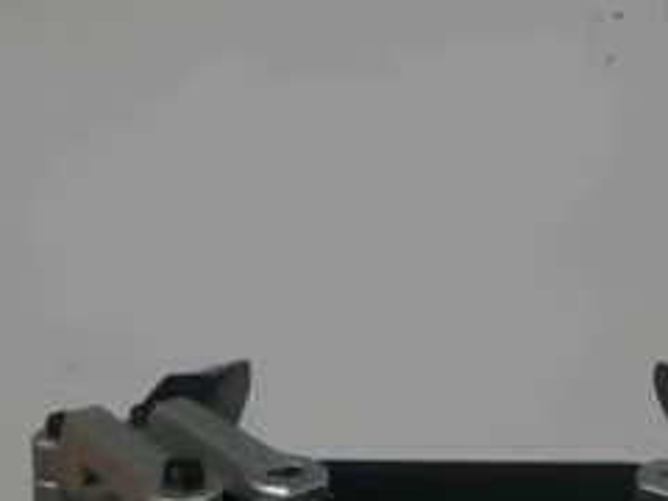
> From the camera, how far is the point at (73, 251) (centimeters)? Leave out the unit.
41.9
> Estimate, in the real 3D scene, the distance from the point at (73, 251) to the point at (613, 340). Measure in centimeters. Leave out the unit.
23.9
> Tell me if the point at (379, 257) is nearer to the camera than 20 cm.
no
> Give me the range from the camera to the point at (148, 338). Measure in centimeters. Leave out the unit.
36.7
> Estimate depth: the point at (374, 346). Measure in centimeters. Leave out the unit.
33.8
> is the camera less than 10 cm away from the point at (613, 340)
no
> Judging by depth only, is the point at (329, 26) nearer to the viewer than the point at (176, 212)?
no
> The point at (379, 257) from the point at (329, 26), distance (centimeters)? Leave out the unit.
20.5
